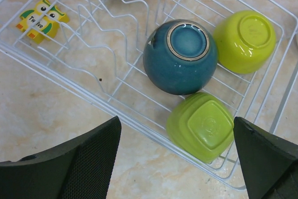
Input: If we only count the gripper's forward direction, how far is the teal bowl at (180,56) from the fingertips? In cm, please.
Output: 12.7 centimetres
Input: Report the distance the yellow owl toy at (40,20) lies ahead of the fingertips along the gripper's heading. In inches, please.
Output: 8.7 inches
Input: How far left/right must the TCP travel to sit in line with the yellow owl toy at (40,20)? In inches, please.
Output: 8.9 inches to the left
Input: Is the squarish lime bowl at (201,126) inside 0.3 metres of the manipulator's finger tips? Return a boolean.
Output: True
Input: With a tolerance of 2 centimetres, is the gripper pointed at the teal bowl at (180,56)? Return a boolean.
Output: False
